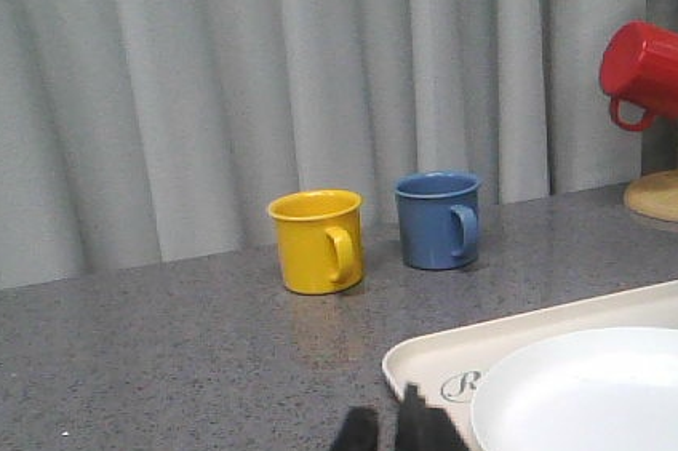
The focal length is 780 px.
> Which side, right or left, should the arm veer to avoid clipping the red mug at (658,67)?
Left
> From the camera's view, which of the two is not the rightmost: the blue mug at (437,203) or the yellow mug at (320,219)?
The yellow mug
> To move the plate at (650,439) toward the middle of the image, do I slide it right or left?
Left
> If someone pokes the left side of the blue mug at (437,203) from the camera's perspective, does it slide farther or closer with respect to the yellow mug at (320,219)?
Farther
> After exchanging the two side halves of this picture, would the left half contain the plate at (650,439)?
Yes
